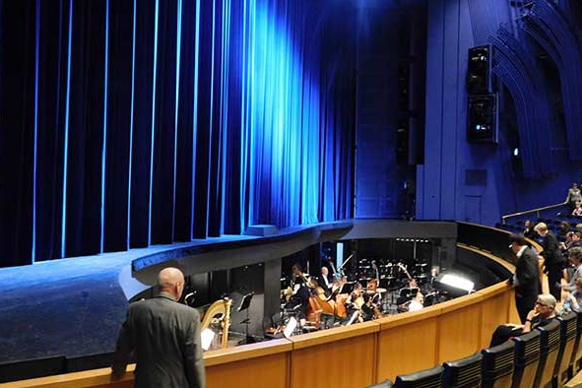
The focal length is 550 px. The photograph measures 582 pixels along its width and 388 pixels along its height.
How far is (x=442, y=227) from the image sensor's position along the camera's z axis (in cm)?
1709

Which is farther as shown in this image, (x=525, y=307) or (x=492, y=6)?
(x=492, y=6)

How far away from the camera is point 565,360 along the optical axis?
15.1 feet

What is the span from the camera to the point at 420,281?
16.3 meters

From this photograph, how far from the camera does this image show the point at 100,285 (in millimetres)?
5484

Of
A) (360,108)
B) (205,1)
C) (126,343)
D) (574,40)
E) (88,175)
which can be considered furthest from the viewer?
(360,108)

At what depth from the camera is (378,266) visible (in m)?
17.8

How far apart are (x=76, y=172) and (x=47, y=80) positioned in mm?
1252

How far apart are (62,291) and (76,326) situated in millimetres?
1447

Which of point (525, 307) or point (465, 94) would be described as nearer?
point (525, 307)

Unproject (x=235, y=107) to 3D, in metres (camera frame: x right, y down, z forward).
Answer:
(-1.19, -1.86, 11.79)

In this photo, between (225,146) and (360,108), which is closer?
(225,146)

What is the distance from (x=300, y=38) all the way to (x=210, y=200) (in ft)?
22.5

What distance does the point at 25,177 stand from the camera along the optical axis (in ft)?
21.7

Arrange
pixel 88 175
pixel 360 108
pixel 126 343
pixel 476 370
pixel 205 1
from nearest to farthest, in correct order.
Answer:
pixel 126 343, pixel 476 370, pixel 88 175, pixel 205 1, pixel 360 108

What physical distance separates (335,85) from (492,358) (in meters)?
15.7

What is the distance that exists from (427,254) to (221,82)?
10357 mm

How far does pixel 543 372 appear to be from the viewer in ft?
13.8

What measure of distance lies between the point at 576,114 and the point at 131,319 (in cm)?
1626

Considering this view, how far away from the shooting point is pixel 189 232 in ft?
32.5

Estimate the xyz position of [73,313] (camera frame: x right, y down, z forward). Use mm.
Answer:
(-1708, 939, 4289)

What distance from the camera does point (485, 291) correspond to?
5407mm

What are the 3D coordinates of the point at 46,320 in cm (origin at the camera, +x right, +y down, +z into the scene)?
(-183, 95, 410)
